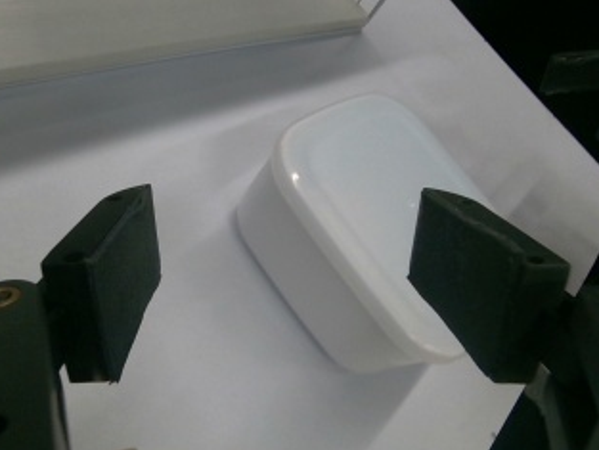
Query: Check which of pixel (477, 282) and pixel (203, 374) is farther from the camera.
Result: pixel (203, 374)
Query: What's the z-distance of pixel (477, 382) from the camera (m)? Number only.
Result: 0.265
Query: Give the pixel coordinates of the white lidded plastic box.
Result: (360, 217)
